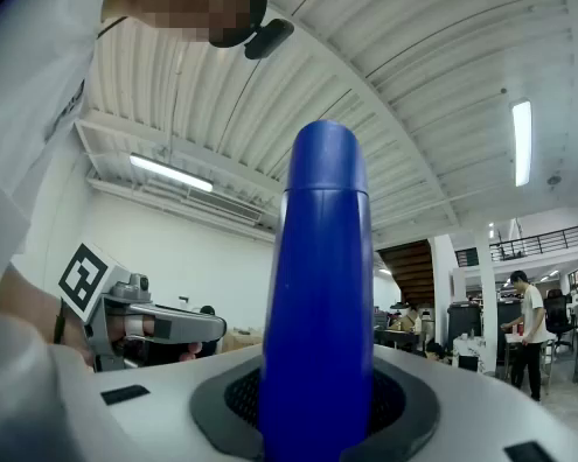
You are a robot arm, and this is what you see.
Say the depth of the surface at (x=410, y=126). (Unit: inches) 53.8 inches
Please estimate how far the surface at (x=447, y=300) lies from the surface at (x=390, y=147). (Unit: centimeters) 334.1 centimeters
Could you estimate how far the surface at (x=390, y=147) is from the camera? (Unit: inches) 65.7 inches
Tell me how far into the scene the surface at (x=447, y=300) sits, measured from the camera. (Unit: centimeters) 258.7 centimeters
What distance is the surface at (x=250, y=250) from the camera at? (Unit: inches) 151.3 inches
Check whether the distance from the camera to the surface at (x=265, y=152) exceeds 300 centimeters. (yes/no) no
